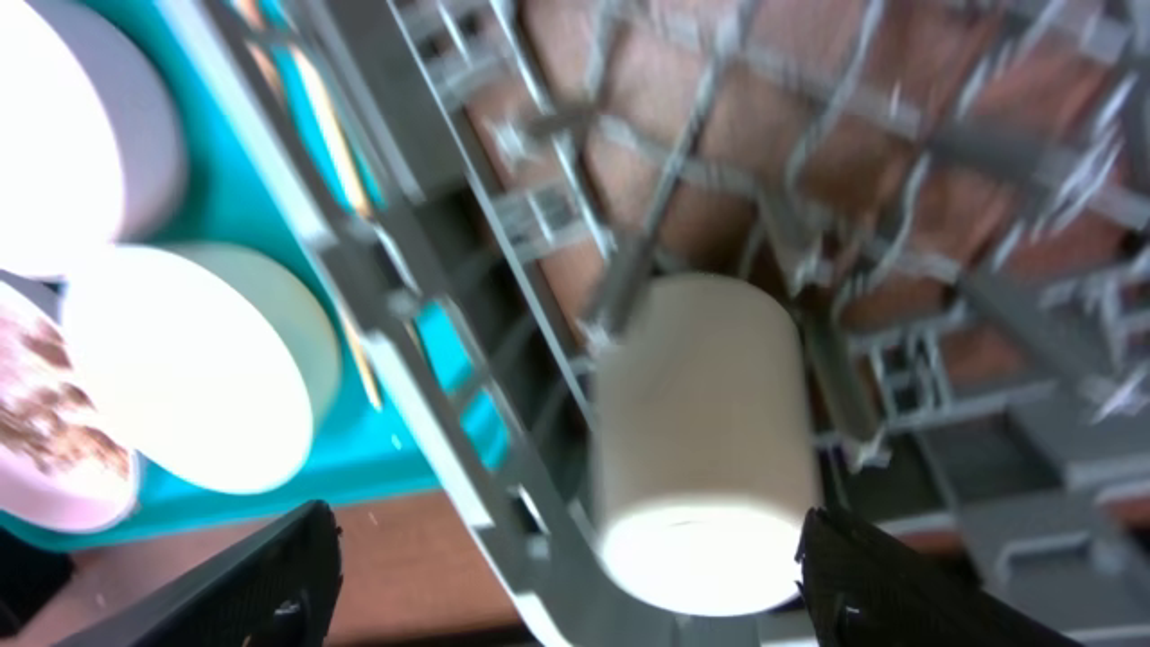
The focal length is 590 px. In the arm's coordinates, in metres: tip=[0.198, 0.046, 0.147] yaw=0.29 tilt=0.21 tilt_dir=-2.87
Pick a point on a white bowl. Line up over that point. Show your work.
White bowl: pixel (198, 329)
Where the gripper would land: (638, 295)
Gap right in the picture ≈ -0.179 m
Gap up in the picture ≈ -0.031 m
Picture right, in the arm's axes = (cos(yaw), sin(yaw)) = (cos(0.29), sin(0.29)) = (0.958, 0.286)
Picture up, in the arm's axes = (-sin(yaw), cos(yaw)) = (-0.286, 0.958)
Move = gap right * picture right + gap up * picture up = -0.179 * (0.958, 0.286) + (-0.031) * (-0.286, 0.958) = (-0.163, -0.081) m
Target = tip + move = (0.198, 0.046) + (-0.163, -0.081) = (0.035, -0.035) m
Distance to move = sqrt((-0.163)^2 + (-0.081)^2) = 0.182 m
Lined up already (within 0.02 m)? 0.182 >= 0.02, so no
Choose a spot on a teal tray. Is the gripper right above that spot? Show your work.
Teal tray: pixel (365, 466)
Where the gripper would land: (638, 295)
Gap right in the picture ≈ -0.144 m
Gap up in the picture ≈ -0.130 m
Picture right, in the arm's axes = (cos(yaw), sin(yaw)) = (cos(0.29), sin(0.29)) = (0.958, 0.286)
Picture up, in the arm's axes = (-sin(yaw), cos(yaw)) = (-0.286, 0.958)
Move = gap right * picture right + gap up * picture up = -0.144 * (0.958, 0.286) + (-0.130) * (-0.286, 0.958) = (-0.101, -0.166) m
Target = tip + move = (0.198, 0.046) + (-0.101, -0.166) = (0.097, -0.120) m
Distance to move = sqrt((-0.101)^2 + (-0.166)^2) = 0.194 m
Lined up (within 0.02 m)? 0.194 >= 0.02, so no
